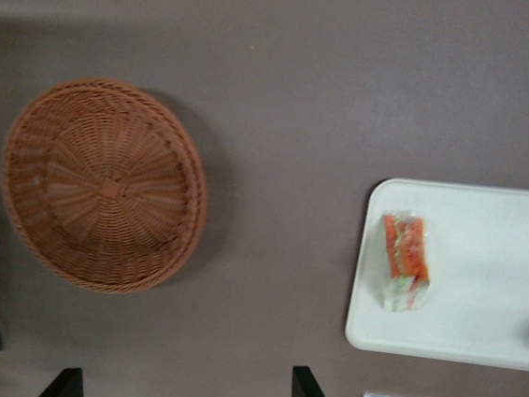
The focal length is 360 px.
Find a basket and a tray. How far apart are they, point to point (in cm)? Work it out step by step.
Basket: at (104, 179), depth ≈ 52.0 cm
Tray: at (476, 318), depth ≈ 53.1 cm
Difference across the image ≈ 58.0 cm
Depth difference = 53.1 - 52.0 = 1.1 cm
Total distance = sqrt(difference across the image^2 + depth difference^2) = sqrt(58.0^2 + 1.1^2) = 58.0 cm
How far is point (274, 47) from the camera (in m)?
0.466
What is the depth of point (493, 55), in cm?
44.2
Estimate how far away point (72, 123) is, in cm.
50.2
